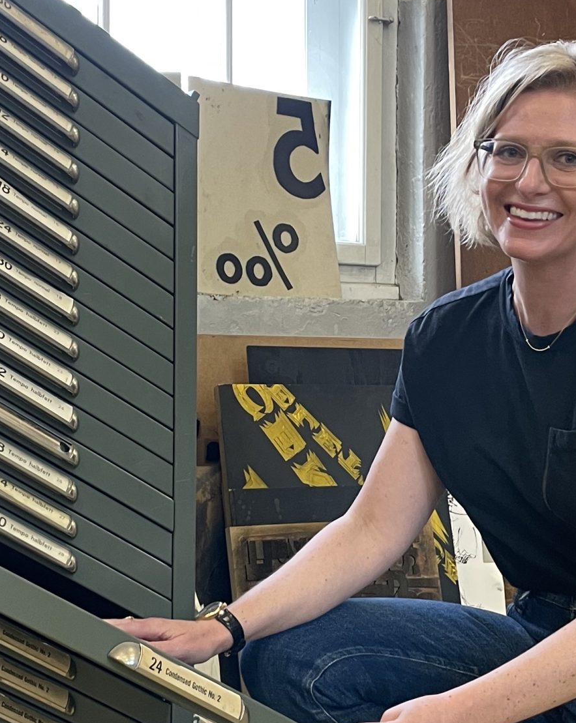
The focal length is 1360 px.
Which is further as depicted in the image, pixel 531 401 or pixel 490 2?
pixel 490 2

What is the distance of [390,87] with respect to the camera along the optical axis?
2885mm

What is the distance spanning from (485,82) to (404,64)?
1.26 meters

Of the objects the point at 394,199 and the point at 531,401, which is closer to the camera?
the point at 531,401

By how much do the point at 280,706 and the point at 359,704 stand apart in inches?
3.8

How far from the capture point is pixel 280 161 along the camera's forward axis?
2.64 metres

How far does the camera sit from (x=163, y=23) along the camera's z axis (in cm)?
265

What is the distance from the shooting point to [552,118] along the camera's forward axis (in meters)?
1.56

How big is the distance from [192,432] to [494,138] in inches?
19.6

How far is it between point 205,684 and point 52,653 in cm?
29

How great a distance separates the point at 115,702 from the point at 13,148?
634 mm

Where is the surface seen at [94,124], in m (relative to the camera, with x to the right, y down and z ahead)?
(-0.22, -0.27, 1.53)

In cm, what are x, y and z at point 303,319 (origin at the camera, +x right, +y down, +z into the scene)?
(3, -8, 265)

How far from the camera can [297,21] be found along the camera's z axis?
2.84 m

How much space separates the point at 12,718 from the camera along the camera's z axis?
1483 millimetres

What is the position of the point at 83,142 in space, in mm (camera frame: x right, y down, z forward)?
(-228, -244, 1521)

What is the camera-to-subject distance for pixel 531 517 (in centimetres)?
161

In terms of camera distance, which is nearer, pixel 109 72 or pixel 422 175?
pixel 109 72

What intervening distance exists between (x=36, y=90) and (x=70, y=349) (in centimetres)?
28

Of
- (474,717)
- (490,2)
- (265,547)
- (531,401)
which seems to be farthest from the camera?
(490,2)

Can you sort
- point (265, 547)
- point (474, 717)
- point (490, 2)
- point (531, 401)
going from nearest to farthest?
point (474, 717)
point (531, 401)
point (265, 547)
point (490, 2)

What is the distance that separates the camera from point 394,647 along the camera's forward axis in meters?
1.64

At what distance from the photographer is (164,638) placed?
5.03ft
